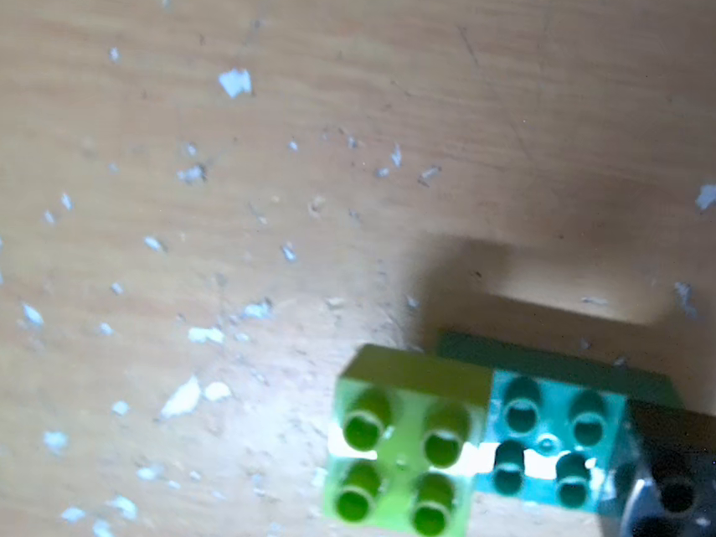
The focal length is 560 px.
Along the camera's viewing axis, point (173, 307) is 16.7 centimetres out.
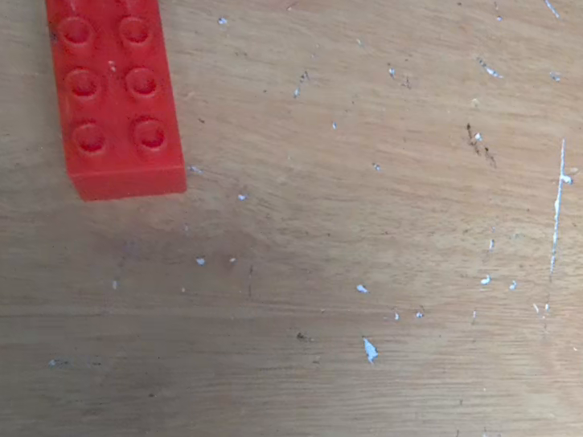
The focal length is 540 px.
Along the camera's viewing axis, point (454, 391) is 18.7 centimetres out.
